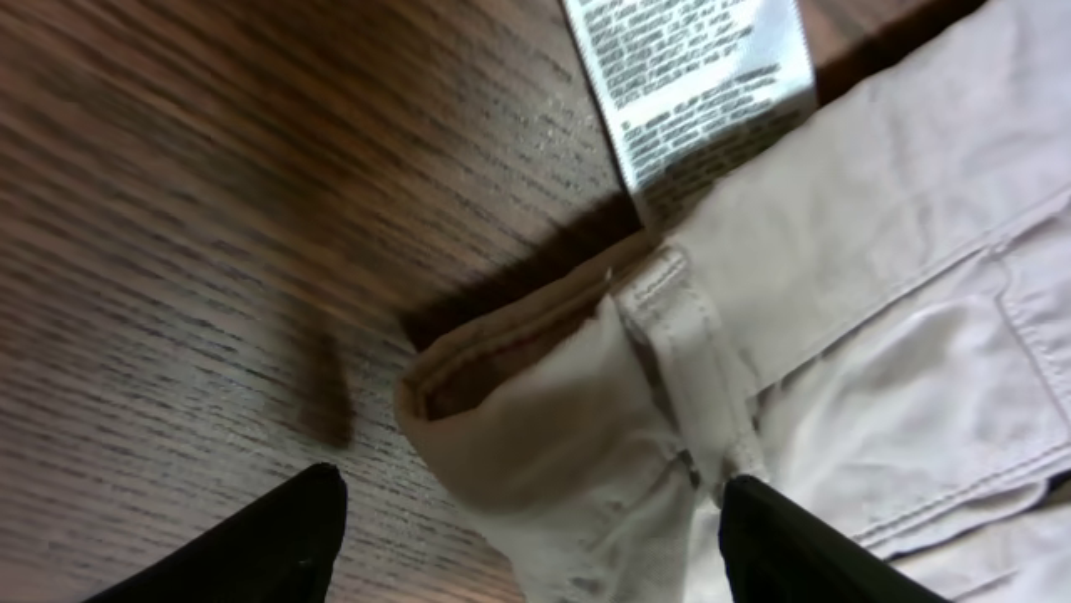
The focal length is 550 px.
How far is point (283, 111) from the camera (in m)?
0.083
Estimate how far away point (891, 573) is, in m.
0.061
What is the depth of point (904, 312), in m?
0.104
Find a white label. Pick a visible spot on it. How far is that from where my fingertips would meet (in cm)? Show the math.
Where the fingertips would meet: pixel (532, 495), depth ≈ 9.5 cm
White label: pixel (696, 64), depth ≈ 9.1 cm
Forward = object depth − fingertip depth = 9.1 − 9.5 = -0.4 cm
Right of the fingertips ≈ 2.8 cm
Down from the fingertips ≈ -7.4 cm
Total distance = √(forward² + right² + down²) = √((-0.4)² + 2.8² + (-7.4)²) = 7.9 cm
